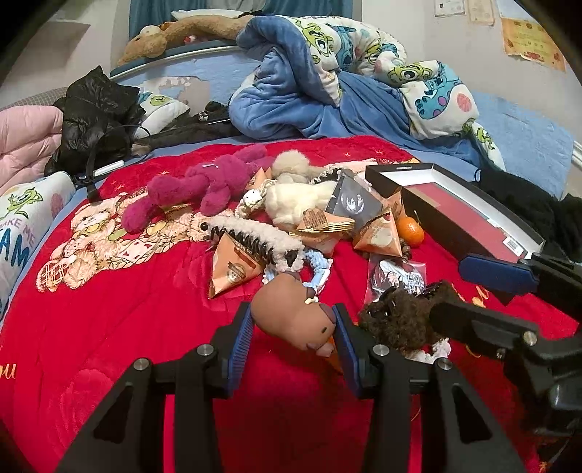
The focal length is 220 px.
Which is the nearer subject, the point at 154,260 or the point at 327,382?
the point at 327,382

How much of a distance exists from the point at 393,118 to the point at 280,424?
0.97 meters

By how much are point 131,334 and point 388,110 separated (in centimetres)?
98.8

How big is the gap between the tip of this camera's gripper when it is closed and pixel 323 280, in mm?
67

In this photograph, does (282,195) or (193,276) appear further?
(282,195)

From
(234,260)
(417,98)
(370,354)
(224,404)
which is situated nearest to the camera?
(370,354)

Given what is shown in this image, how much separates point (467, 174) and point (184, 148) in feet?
3.24

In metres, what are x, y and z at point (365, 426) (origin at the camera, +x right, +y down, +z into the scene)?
(0.048, 0.115, 0.104)

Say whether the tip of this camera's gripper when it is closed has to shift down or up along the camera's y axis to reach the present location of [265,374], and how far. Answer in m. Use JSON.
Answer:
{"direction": "down", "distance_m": 0.052}

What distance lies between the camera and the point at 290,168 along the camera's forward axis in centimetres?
30.6

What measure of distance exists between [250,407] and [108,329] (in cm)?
14.7

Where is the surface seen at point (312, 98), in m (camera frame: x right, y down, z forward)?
(0.078, -0.565, 0.697)

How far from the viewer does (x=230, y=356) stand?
0.242 ft

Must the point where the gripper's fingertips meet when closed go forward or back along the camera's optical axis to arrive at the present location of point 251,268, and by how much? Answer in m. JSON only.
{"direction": "forward", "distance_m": 0.073}

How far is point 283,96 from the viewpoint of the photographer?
2.162ft

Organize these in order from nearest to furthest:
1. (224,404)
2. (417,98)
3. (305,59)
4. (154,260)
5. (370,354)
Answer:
1. (370,354)
2. (224,404)
3. (154,260)
4. (305,59)
5. (417,98)

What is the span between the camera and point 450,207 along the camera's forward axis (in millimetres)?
318

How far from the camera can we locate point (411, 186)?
372mm

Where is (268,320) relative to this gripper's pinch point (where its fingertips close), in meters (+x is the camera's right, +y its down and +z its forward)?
(-0.010, -0.001, -0.029)

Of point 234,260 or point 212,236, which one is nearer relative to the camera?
point 234,260

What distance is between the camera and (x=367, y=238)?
22.0 centimetres

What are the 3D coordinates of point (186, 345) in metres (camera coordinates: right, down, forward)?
(-0.081, 0.075, 0.148)

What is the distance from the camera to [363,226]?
23.1 centimetres

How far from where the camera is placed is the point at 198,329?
16.0cm

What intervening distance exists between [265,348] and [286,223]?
143 millimetres

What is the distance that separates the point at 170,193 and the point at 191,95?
3.522 feet

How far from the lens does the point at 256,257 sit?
0.686 feet
